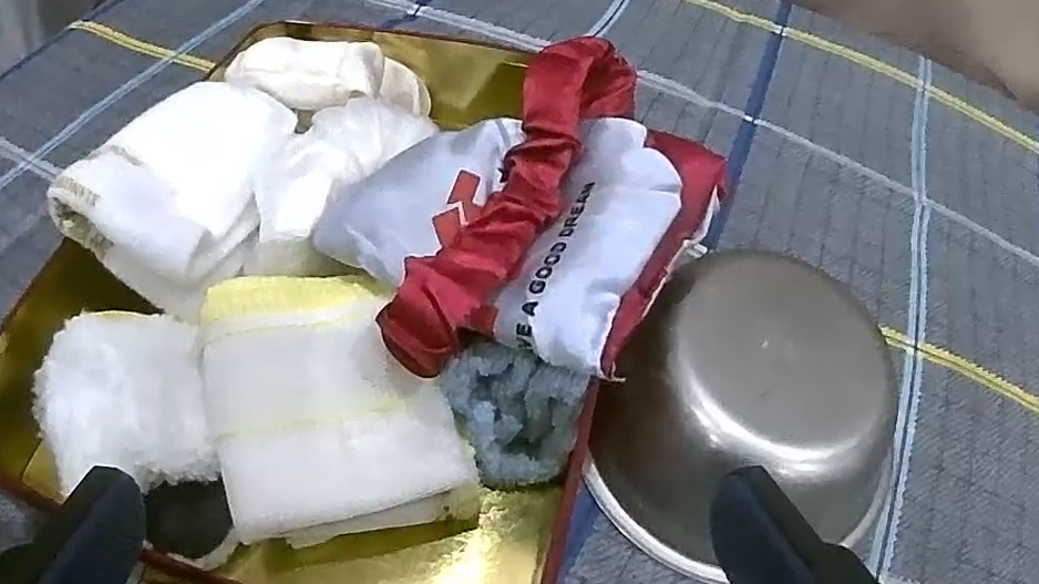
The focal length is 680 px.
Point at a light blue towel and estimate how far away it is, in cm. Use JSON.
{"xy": [516, 406], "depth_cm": 18.5}
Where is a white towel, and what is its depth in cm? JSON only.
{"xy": [331, 441], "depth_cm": 17.4}
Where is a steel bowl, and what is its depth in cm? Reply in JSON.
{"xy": [755, 356], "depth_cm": 18.9}
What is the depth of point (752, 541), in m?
0.085
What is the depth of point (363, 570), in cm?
18.7
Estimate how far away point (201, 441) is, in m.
0.180
